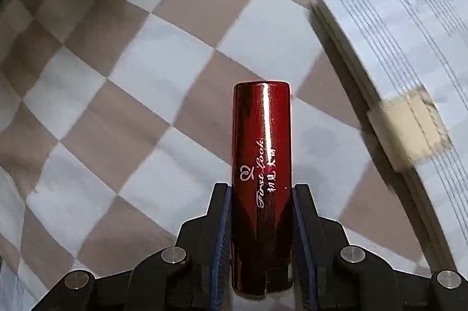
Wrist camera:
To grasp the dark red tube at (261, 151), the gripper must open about 2.2 cm.
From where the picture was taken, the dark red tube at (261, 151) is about 11.8 cm away.
